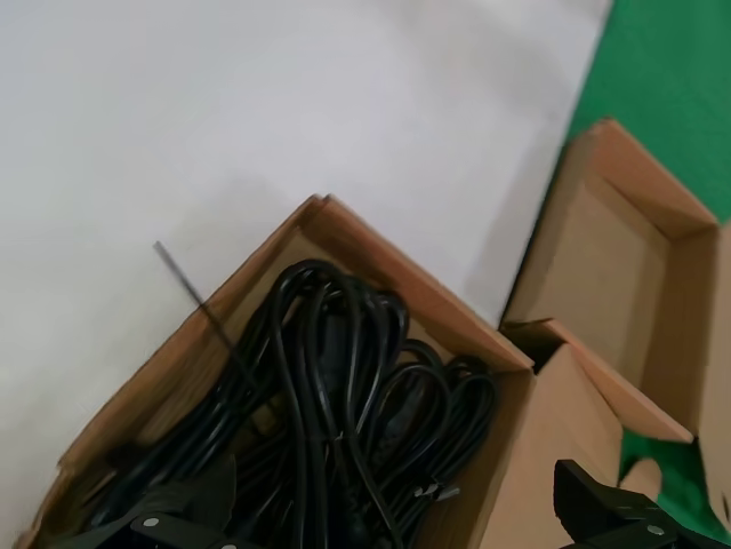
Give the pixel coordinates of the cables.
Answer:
[344, 390]

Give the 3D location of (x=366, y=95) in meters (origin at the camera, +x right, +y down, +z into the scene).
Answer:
(-0.002, -0.148, 0.364)

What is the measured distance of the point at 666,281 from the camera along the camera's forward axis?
0.482 meters

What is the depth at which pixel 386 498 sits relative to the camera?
26.5 cm

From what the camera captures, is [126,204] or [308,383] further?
[126,204]

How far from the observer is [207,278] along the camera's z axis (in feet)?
0.902

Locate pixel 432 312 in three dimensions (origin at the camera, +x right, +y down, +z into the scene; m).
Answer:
(0.044, 0.024, 0.305)

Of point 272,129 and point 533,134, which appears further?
point 533,134

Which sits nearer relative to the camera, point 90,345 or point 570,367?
point 90,345

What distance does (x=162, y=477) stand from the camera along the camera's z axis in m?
0.210

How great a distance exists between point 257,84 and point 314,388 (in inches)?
8.74

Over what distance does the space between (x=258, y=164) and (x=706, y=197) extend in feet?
1.886

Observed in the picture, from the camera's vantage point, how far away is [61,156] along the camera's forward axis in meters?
0.253

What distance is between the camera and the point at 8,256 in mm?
231

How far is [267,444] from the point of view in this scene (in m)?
0.243

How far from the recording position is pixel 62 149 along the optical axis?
25.5 cm

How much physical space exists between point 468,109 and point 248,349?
0.993 ft

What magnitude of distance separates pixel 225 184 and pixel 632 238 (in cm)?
42.4
